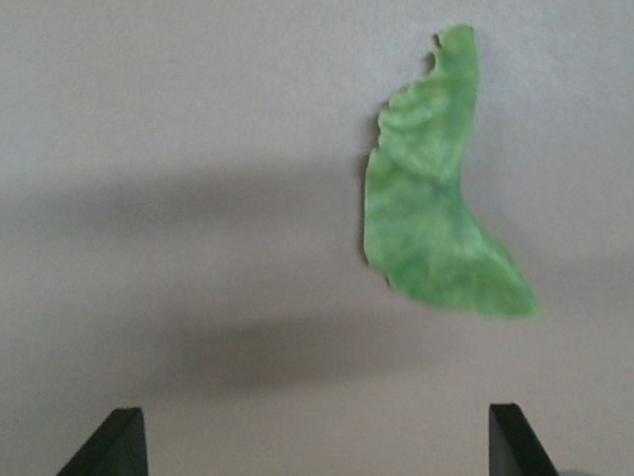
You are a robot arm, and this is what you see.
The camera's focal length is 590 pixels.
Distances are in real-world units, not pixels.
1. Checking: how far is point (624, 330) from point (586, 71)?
5.4 in
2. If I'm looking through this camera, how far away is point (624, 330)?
11.8 in
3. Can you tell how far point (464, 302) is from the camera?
11.5 in
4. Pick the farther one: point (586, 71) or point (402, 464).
point (402, 464)
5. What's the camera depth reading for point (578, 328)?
11.8 in
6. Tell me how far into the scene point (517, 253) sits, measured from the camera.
11.6 in
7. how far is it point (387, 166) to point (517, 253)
3.3 in
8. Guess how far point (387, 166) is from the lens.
10.8 in
